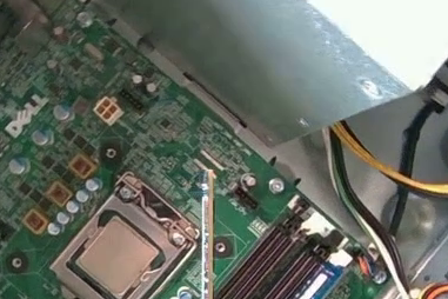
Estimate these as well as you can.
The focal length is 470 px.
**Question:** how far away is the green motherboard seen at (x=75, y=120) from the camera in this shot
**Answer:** 0.243 meters

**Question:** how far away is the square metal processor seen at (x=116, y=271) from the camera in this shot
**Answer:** 0.238 meters

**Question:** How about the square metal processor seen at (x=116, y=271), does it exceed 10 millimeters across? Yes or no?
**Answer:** yes

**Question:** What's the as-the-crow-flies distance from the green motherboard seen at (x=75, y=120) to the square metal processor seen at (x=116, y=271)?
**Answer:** 0.081 meters

